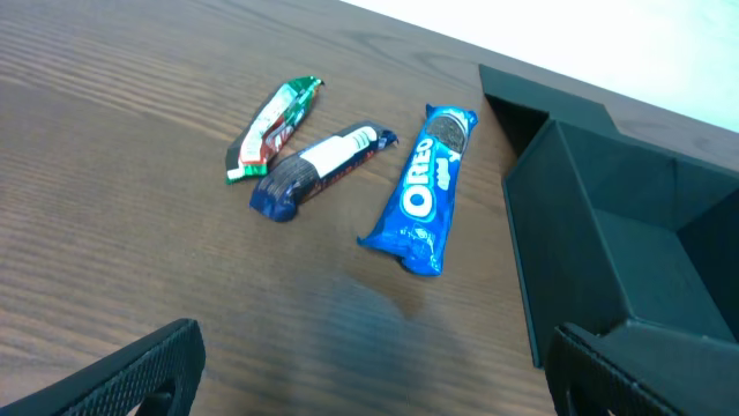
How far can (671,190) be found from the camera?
1.135 ft

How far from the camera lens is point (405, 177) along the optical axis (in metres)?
0.28

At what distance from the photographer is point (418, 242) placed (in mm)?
247

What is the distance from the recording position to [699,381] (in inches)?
9.31

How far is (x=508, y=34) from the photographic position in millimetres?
571

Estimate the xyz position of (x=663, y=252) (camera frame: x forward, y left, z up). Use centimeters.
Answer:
(35.8, -28.1, -4.2)

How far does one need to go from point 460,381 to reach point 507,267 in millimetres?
106

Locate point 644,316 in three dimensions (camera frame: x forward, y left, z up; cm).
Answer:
(29.9, -22.0, -8.7)

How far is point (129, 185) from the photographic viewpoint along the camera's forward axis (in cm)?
25.2

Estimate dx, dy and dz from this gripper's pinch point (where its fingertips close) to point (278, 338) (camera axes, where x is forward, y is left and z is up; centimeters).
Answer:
(12.0, 5.3, -4.1)

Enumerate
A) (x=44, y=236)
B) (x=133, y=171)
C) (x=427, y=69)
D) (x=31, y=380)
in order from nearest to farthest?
(x=31, y=380)
(x=44, y=236)
(x=133, y=171)
(x=427, y=69)

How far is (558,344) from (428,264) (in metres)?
0.15

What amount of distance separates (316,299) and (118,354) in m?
0.17

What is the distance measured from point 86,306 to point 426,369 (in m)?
0.19

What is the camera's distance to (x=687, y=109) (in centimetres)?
62.7

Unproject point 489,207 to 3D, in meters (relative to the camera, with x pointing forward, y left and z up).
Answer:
(0.336, -0.105, 0.001)

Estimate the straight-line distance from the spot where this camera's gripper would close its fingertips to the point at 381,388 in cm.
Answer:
13.5

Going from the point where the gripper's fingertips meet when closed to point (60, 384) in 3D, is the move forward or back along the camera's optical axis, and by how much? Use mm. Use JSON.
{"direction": "back", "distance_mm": 34}

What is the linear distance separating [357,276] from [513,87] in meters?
0.38

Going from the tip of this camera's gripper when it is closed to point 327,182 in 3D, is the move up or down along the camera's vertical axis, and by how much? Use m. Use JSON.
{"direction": "up", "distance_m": 0.054}

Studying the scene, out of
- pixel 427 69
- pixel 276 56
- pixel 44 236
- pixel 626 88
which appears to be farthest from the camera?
pixel 626 88

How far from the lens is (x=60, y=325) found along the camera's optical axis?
7.45 inches

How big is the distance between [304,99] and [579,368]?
0.982 ft

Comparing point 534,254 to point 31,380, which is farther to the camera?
point 534,254

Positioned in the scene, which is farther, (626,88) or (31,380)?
(626,88)

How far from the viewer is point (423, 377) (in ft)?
0.73
